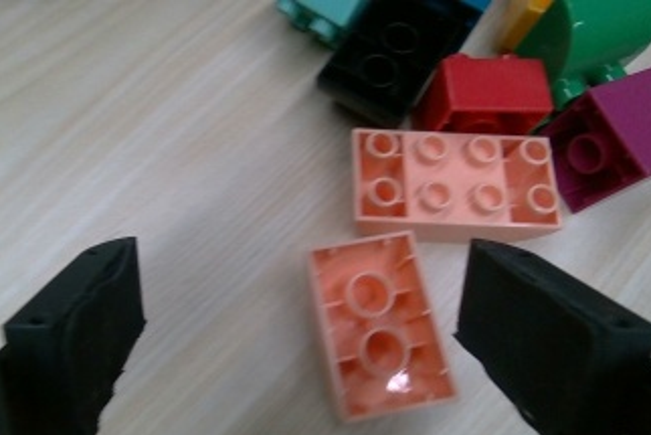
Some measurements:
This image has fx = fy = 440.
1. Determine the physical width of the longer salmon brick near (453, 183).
0.034 metres
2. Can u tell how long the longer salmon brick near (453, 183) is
0.063 metres
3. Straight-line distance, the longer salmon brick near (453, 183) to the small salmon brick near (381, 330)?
0.053 metres
